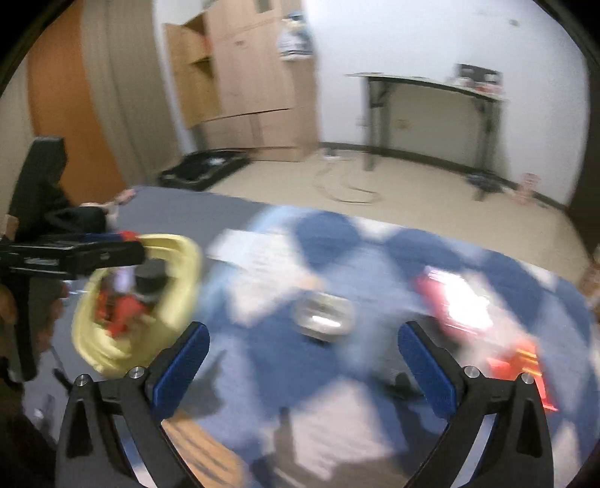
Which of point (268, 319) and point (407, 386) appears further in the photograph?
point (268, 319)

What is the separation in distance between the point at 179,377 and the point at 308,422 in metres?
0.142

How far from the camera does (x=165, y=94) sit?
4.554 ft

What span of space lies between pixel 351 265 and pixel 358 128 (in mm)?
1779

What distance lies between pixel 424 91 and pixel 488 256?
163.0 cm

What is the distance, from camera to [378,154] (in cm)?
169.1

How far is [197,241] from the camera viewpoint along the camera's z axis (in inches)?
14.94

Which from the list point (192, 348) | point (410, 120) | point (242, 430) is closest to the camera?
point (192, 348)

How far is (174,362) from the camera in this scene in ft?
0.235

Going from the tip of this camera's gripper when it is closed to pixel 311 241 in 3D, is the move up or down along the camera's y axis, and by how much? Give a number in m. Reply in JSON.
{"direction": "up", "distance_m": 0.056}

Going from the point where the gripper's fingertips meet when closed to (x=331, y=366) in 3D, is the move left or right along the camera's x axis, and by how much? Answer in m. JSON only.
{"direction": "right", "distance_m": 0.025}

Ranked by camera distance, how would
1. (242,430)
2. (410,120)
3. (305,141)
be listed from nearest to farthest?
(242,430) → (410,120) → (305,141)

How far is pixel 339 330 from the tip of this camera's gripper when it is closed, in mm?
103

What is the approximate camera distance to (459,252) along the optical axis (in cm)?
25.0

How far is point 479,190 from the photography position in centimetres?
120.3

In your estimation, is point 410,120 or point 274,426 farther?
point 410,120

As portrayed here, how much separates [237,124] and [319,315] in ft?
6.361

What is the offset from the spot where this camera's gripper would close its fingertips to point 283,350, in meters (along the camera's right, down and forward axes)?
(-0.020, 0.056, 0.087)

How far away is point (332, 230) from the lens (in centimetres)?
32.5

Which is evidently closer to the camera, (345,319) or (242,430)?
(242,430)

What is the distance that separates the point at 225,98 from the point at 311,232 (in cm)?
189.1

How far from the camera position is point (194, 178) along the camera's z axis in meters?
1.513

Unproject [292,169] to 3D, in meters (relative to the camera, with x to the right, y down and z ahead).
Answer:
(-0.076, -0.644, 1.646)

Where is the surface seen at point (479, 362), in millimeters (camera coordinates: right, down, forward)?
(168, 101, 156)

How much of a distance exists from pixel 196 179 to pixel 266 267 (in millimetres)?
1524

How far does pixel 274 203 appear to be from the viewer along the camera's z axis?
1.340 m

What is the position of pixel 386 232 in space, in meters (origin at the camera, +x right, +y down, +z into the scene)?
(0.113, -0.033, 0.302)
